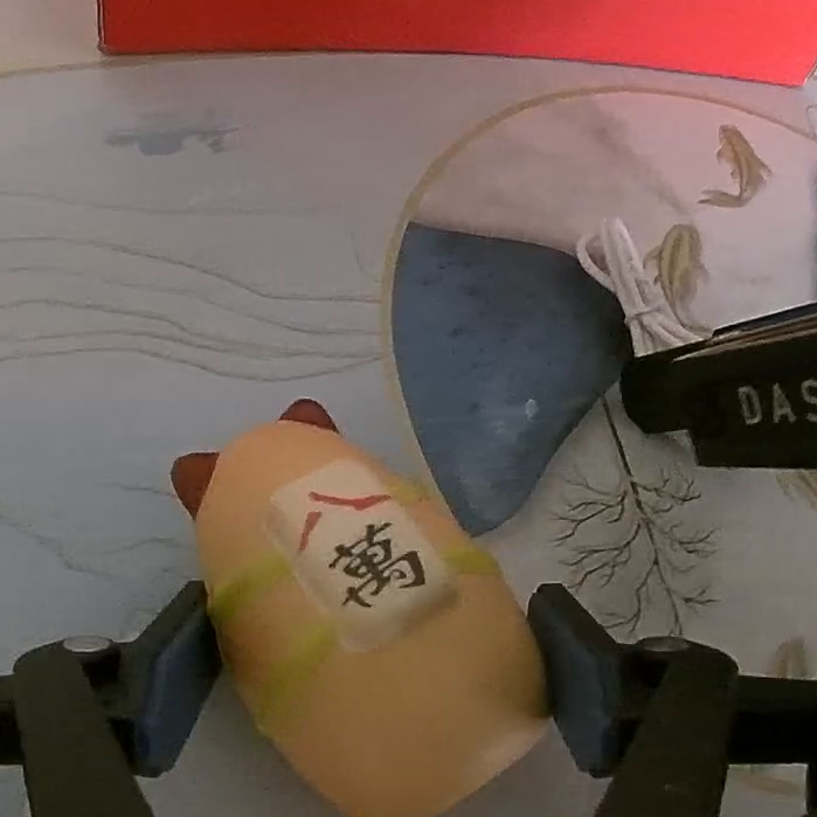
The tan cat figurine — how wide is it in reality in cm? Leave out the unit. 4.1
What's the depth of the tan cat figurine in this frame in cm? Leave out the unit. 11.8
